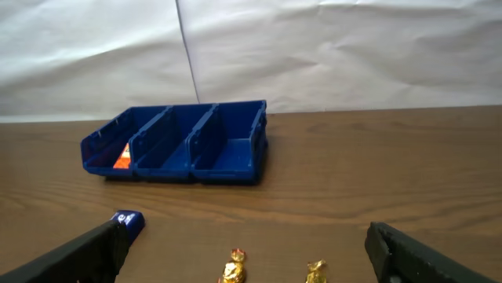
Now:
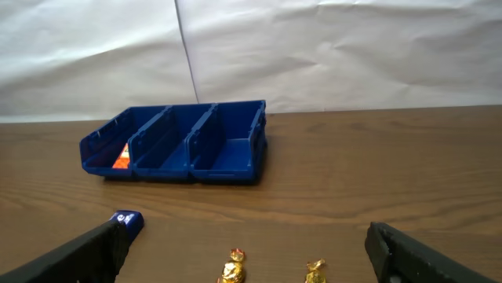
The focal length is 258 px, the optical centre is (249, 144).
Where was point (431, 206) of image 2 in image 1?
[432, 206]
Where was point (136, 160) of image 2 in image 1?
[136, 160]
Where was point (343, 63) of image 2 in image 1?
[343, 63]
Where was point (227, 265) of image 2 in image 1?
[227, 265]
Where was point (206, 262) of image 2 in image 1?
[207, 262]
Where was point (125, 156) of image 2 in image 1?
[126, 156]
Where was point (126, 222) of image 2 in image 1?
[127, 222]
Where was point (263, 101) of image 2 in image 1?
[264, 101]
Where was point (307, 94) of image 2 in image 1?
[308, 94]
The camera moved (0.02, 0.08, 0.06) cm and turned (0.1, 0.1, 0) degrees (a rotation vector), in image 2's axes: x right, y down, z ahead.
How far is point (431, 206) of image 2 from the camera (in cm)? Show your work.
Same point in image 1: (432, 206)
Lens distortion: small
Corrected for the turn = (432, 206) rotated by (-0.1, -0.1, 0) degrees = (431, 206)
Disparity in x = 431 - 431 = 0 px, too small to triangulate
Estimated depth ≈ 31.2 cm
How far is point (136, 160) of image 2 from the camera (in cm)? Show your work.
Same point in image 1: (136, 160)
Lens distortion: small
Corrected for the turn = (136, 160) rotated by (-0.1, -0.1, 0) degrees = (135, 160)
Disparity in x = 135 - 136 = -1 px, too small to triangulate
Estimated depth ≈ 41.1 cm
